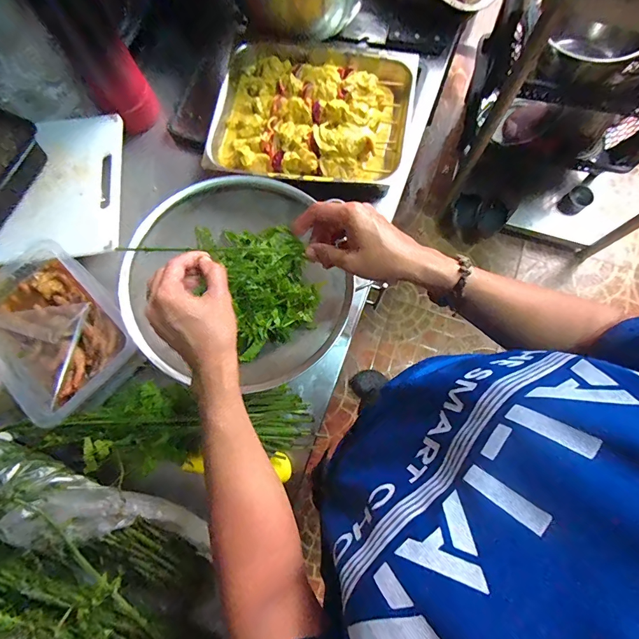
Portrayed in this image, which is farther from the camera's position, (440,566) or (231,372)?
(231,372)

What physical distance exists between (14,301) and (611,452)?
58.8cm

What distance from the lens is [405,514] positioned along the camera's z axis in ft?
0.747

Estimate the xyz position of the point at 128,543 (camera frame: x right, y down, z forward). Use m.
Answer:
(-0.193, 0.227, 0.377)

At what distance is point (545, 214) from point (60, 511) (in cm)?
154.8

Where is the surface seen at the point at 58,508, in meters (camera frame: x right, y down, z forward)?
(-0.260, 0.189, 0.371)

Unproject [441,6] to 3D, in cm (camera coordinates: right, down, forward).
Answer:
(18.8, -48.3, 57.3)

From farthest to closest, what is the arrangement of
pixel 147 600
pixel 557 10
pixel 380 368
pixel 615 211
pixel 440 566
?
pixel 615 211 > pixel 380 368 > pixel 557 10 > pixel 147 600 > pixel 440 566

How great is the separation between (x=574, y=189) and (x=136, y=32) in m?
1.384

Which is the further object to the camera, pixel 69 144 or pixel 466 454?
pixel 69 144

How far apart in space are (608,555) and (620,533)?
10mm

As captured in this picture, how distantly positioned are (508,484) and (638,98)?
132.4 cm

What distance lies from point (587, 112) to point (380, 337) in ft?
2.987

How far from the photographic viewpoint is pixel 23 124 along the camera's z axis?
48.5cm

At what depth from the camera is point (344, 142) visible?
49.0 centimetres

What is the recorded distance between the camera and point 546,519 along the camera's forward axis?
175 mm

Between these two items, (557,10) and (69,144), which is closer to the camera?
(69,144)

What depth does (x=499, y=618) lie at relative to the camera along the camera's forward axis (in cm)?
15.7

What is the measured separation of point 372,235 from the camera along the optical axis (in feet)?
1.086

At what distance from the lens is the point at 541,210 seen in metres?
1.346

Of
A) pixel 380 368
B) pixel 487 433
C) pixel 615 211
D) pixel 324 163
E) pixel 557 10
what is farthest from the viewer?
pixel 615 211

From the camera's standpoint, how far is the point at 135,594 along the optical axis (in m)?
0.372

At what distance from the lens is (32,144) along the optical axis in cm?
47.4
